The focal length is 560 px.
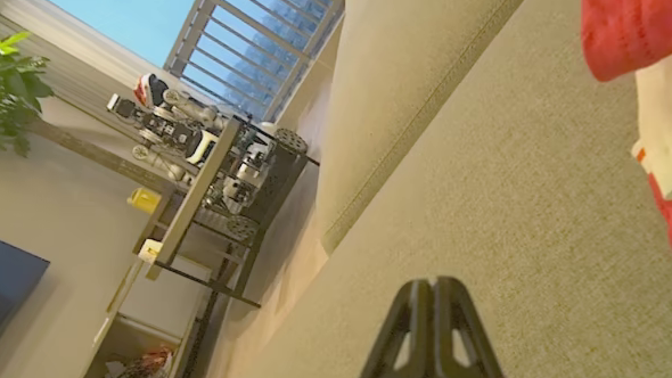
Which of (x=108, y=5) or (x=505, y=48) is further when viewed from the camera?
(x=108, y=5)

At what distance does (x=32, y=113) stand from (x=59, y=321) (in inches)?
57.30

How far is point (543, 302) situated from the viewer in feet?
0.695

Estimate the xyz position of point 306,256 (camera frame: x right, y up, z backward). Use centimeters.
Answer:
(-9.9, -24.8, -206.7)

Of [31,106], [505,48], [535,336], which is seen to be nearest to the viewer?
[535,336]

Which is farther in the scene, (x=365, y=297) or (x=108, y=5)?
(x=108, y=5)

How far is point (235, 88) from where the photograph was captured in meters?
4.416

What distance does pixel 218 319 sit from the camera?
10.383 feet

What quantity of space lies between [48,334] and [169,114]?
4.029 ft

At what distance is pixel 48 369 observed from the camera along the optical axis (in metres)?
2.832

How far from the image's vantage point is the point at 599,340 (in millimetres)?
180

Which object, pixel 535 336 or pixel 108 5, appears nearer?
pixel 535 336

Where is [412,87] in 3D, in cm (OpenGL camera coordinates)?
(9.4, 12.3, -68.4)

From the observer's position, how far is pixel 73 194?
3631mm

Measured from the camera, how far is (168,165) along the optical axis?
10.478 ft

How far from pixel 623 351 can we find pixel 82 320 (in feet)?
10.772

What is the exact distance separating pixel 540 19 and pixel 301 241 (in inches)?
78.10

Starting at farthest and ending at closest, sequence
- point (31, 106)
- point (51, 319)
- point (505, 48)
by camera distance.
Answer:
point (31, 106) > point (51, 319) > point (505, 48)

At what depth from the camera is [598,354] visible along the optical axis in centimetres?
17.9

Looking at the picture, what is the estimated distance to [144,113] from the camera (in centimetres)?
311.5

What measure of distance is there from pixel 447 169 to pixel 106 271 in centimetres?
331.9

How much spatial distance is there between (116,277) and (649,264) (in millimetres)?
3481

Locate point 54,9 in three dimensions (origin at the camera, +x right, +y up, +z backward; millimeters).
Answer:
(-1936, 1244, -4245)
